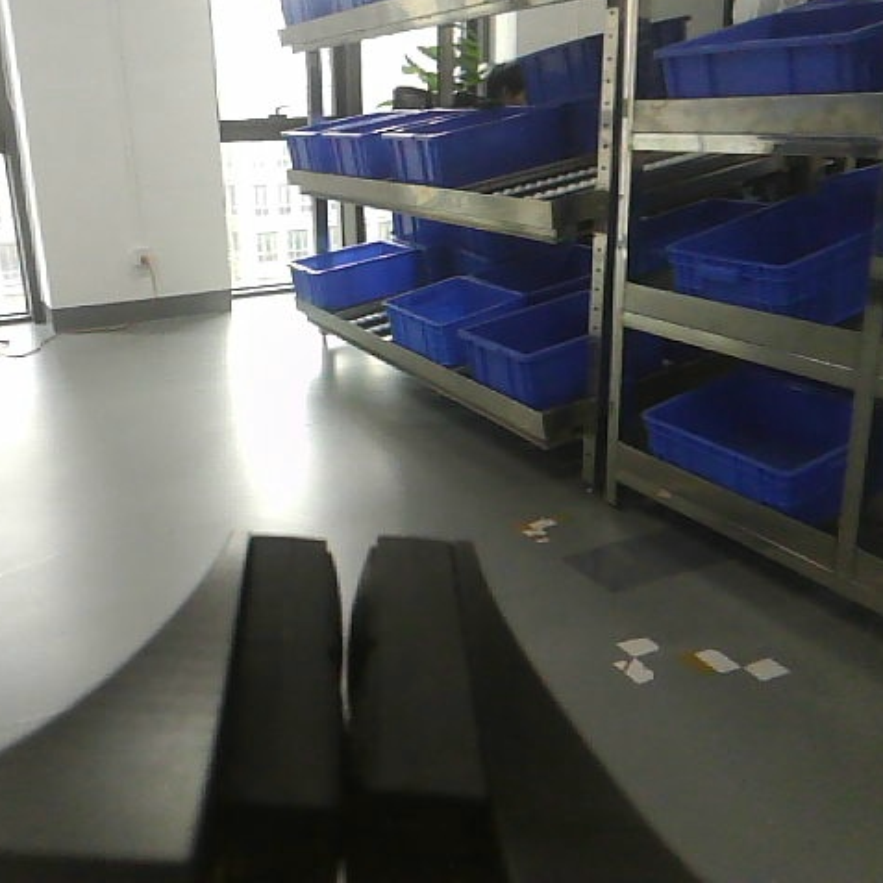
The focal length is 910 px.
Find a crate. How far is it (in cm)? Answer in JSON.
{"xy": [413, 328], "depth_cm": 280.1}
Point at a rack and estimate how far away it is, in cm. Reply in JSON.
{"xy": [867, 360], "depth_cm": 155.2}
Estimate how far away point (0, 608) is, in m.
1.914
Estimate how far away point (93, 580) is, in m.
2.013
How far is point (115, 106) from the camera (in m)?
4.090
